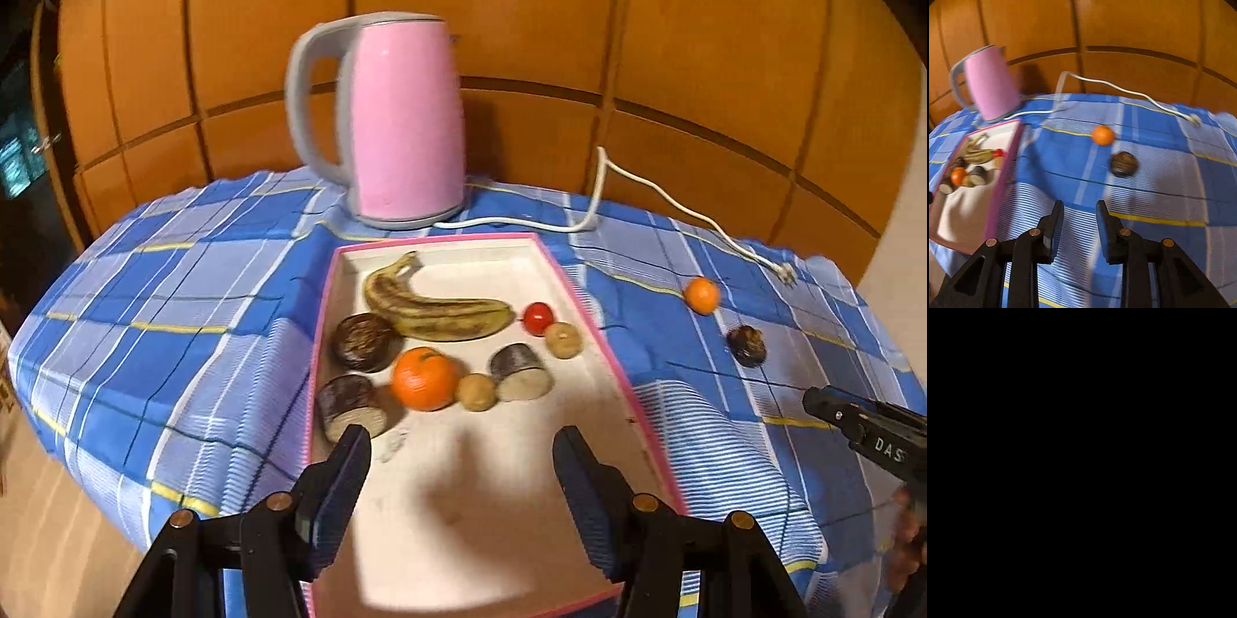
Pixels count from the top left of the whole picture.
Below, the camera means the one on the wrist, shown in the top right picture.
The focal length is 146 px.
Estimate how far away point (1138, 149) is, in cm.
25.9
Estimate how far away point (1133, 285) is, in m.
0.040
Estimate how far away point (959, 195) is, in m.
0.214
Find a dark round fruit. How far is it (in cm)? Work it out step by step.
Pixel: (1123, 164)
Edges: (1124, 151), (1124, 177)
Apparent span = 177 - 151 = 26 px
Actual span ≈ 4.0 cm
Distance from the camera = focal length × actual span / apparent span = 146 × 4.0 / 26 = 22.5 cm
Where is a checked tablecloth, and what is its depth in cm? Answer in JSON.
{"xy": [1165, 213], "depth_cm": 17.4}
